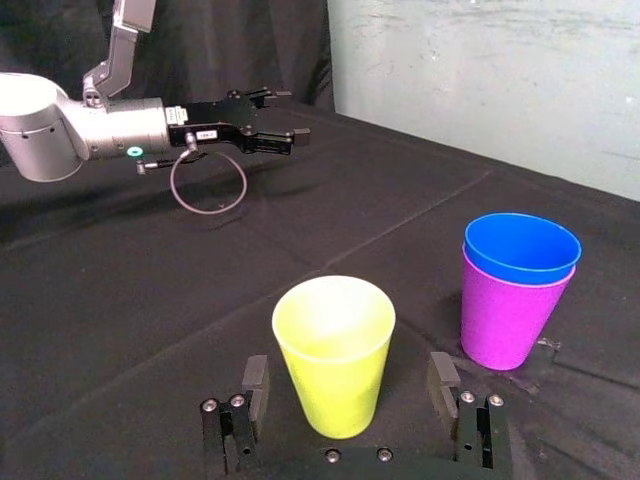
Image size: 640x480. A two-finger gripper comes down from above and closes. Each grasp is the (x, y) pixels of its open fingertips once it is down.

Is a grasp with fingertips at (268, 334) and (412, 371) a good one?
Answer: Yes

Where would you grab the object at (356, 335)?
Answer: [[260, 355], [411, 347]]

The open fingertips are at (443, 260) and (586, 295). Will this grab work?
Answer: Yes

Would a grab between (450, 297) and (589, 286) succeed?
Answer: Yes

